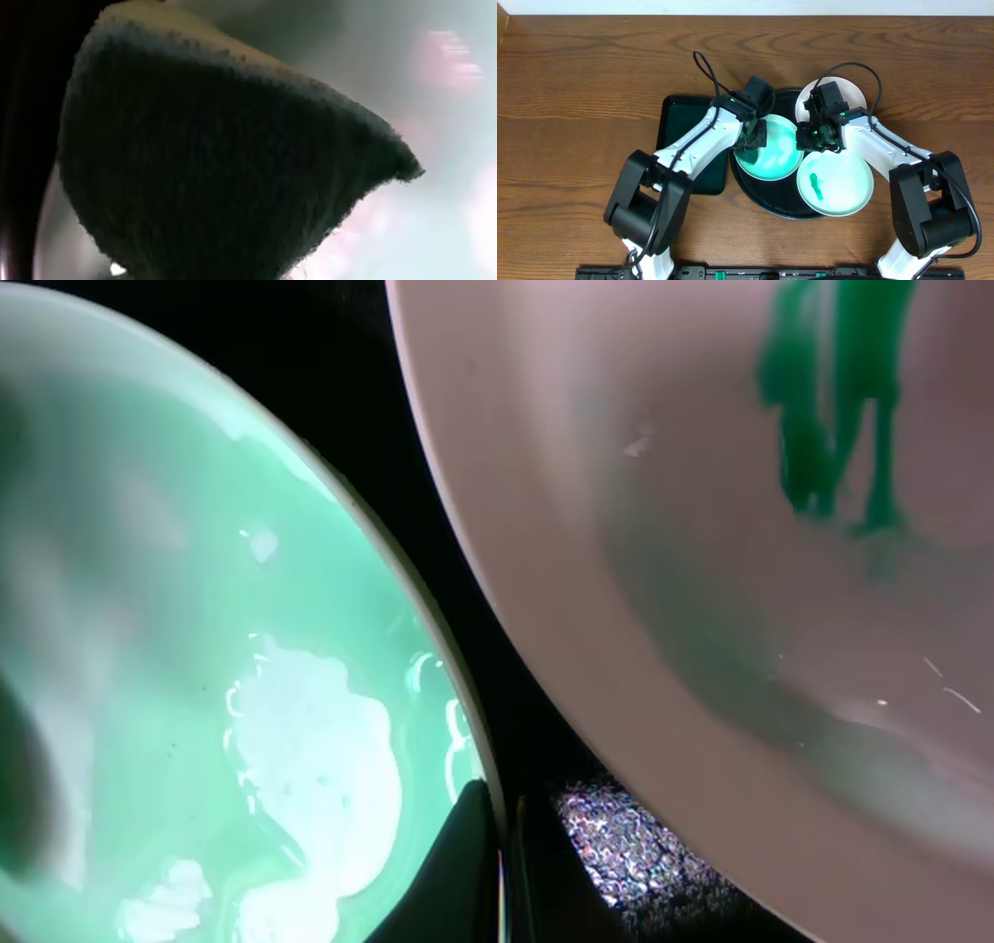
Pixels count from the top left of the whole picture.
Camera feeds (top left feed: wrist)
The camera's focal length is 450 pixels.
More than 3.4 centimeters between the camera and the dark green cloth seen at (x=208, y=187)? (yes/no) yes
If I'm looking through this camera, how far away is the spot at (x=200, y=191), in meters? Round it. ~0.08 meters
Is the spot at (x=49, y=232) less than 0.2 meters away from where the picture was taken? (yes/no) yes
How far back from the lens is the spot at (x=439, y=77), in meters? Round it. ~0.12 meters
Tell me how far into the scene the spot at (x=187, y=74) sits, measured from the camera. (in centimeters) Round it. ~8 centimeters
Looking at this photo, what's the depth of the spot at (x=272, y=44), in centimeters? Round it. ~12 centimeters
